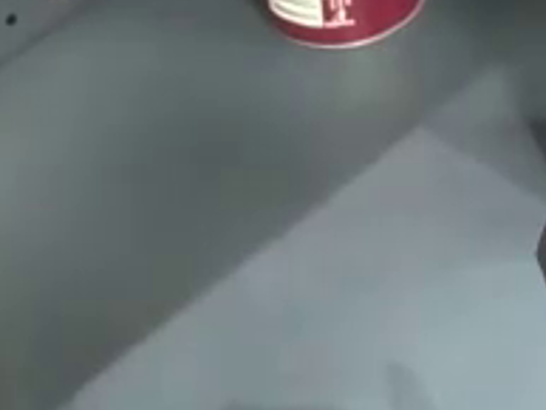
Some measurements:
- camera range to the surface at (x=420, y=238): 31 centimetres
- closer to viewer the surface at (x=422, y=55) vs the surface at (x=205, y=320): the surface at (x=205, y=320)
- range to the surface at (x=301, y=145): 34 centimetres
- camera depth of the surface at (x=363, y=145): 34 centimetres
- the surface at (x=196, y=171) z distance from camera: 34 centimetres
